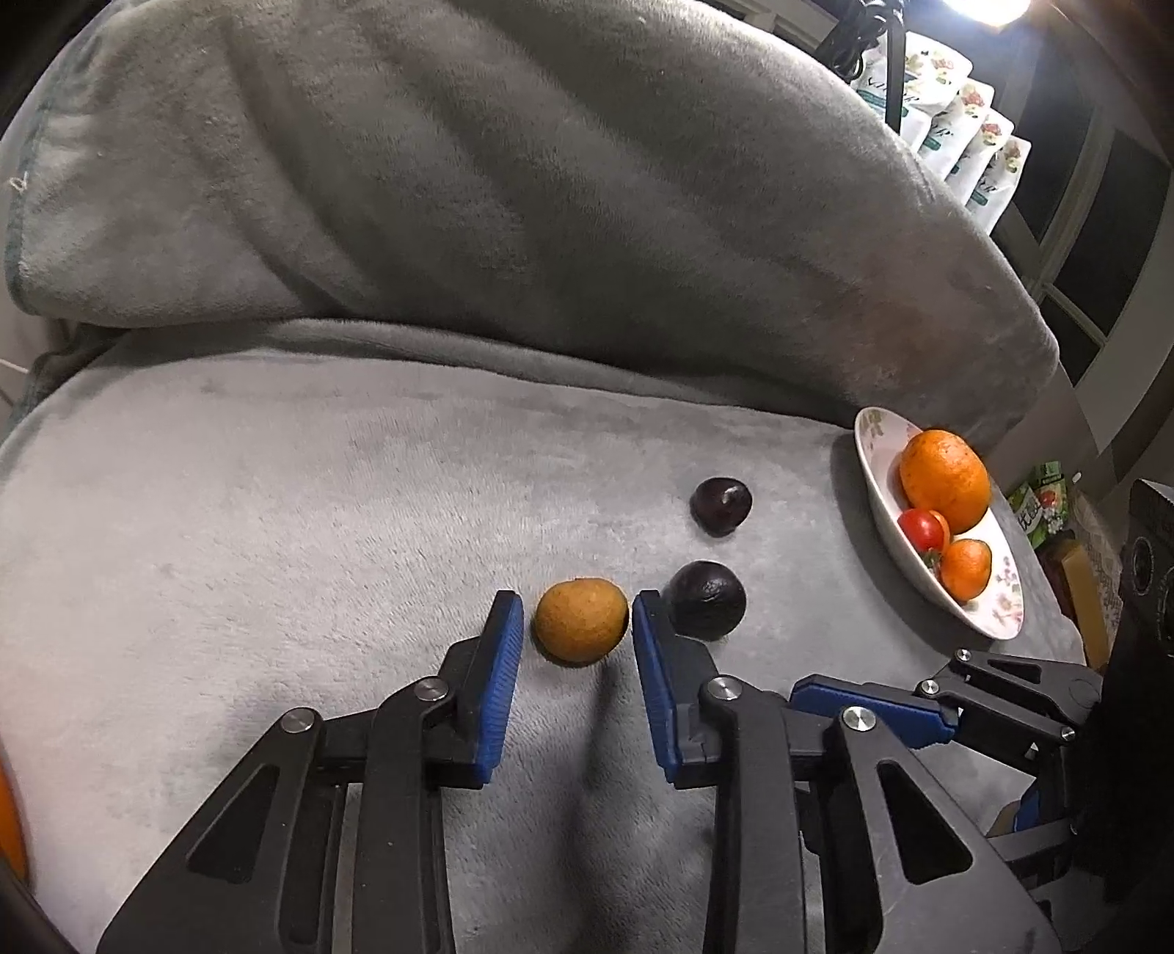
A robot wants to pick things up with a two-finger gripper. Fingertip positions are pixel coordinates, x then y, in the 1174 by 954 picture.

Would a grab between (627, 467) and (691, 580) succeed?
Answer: No

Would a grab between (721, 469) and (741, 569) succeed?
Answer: Yes

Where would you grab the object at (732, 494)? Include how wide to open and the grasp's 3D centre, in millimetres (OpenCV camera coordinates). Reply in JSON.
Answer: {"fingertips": [[711, 470], [726, 561]], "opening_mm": 48, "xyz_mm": [58, 10, 182]}

